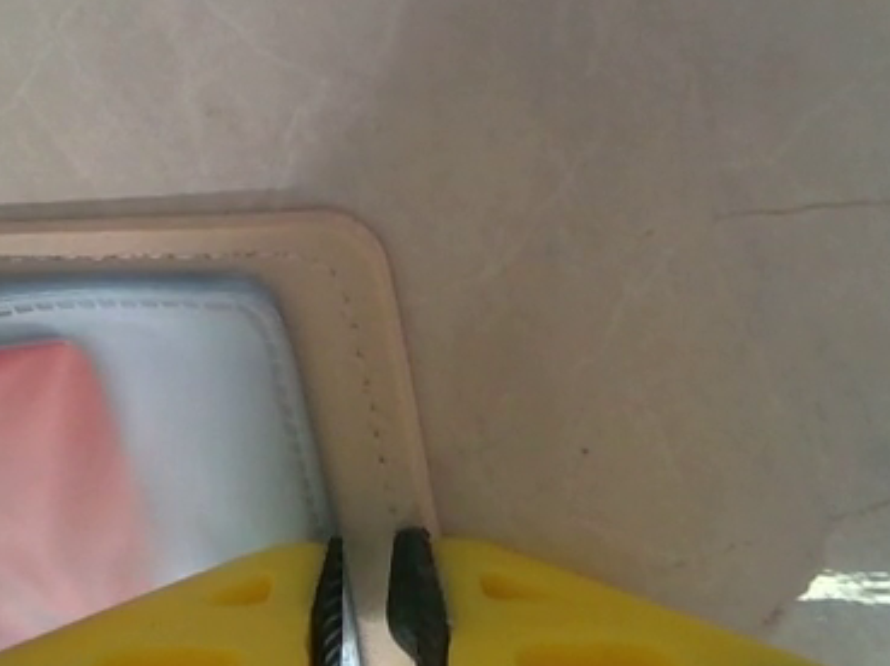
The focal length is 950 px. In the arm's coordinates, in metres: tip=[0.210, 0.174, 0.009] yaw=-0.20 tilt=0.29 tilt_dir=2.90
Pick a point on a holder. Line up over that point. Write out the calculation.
Holder: at (360, 346)
Where the gripper would land: (377, 579)
Offset right in the picture ≈ -0.001 m
Offset up in the picture ≈ 0.026 m
Picture right, in the arm's axes = (cos(yaw), sin(yaw)) = (cos(-0.20), sin(-0.20)) = (0.980, -0.199)
Picture up, in the arm's axes = (-sin(yaw), cos(yaw)) = (0.199, 0.980)
Move = offset right * picture right + offset up * picture up = -0.001 * (0.980, -0.199) + 0.026 * (0.199, 0.980) = (0.004, 0.026) m
New position = tip + move = (0.210, 0.174) + (0.004, 0.026) = (0.214, 0.200) m
Length of the move = sqrt(0.004^2 + 0.026^2) = 0.026 m
Lined up before moving (within 0.02 m)? 0.026 >= 0.02, so no
